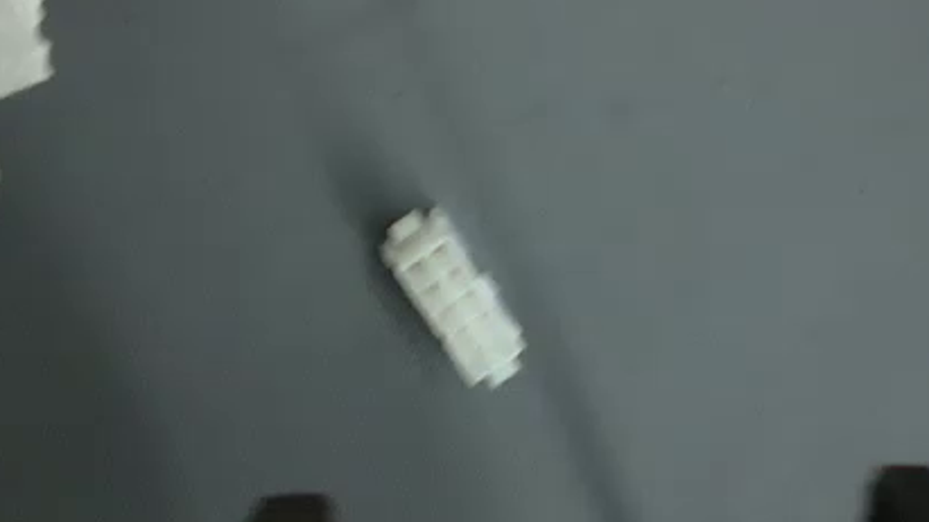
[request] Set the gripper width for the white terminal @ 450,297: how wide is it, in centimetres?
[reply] 1.2 cm.
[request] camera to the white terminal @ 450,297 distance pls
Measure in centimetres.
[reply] 21.5 cm.
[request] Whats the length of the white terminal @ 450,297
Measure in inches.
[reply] 1.3 in.
